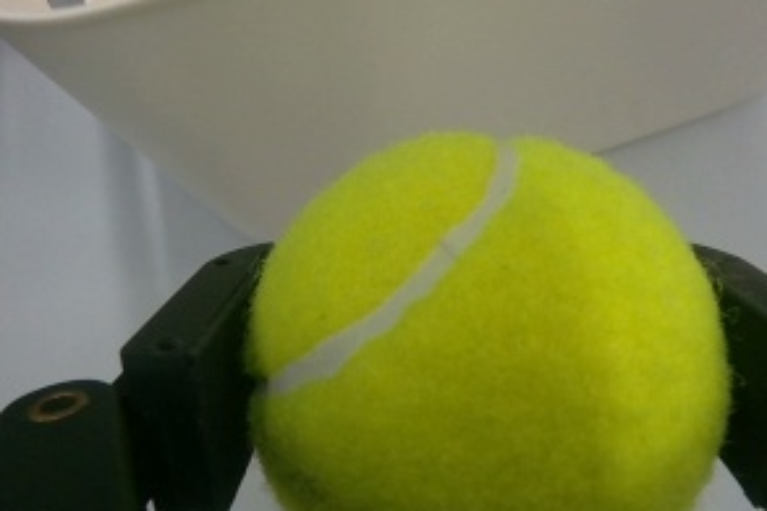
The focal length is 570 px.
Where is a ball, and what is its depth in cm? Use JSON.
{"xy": [485, 352], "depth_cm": 5.3}
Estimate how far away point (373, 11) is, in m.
0.115
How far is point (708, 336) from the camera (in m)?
0.066
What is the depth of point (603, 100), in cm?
18.7
